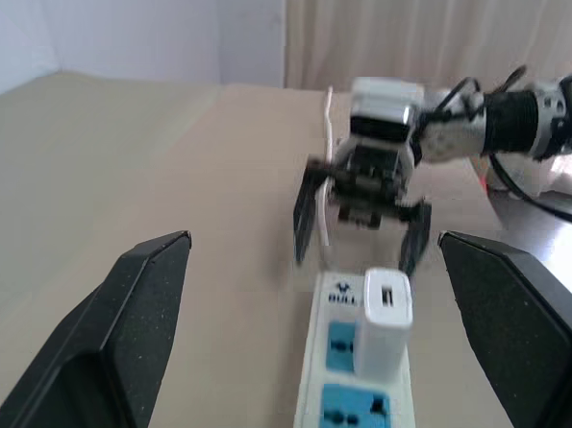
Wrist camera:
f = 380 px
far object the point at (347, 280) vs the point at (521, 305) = point at (347, 280)
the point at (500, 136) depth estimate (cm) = 33
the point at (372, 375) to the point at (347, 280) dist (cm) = 7
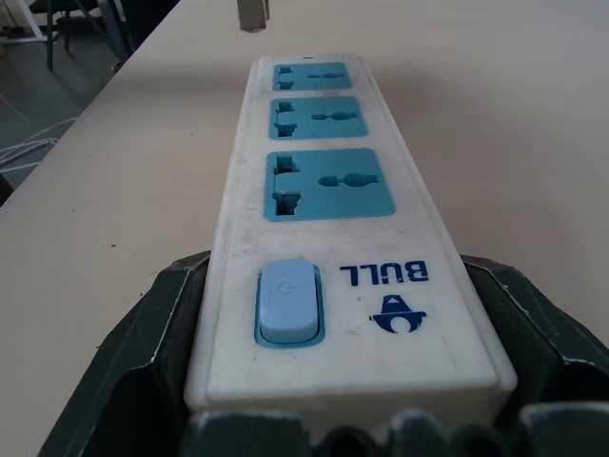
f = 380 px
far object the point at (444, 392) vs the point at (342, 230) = point at (342, 230)
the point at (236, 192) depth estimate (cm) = 10
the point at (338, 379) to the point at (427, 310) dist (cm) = 2
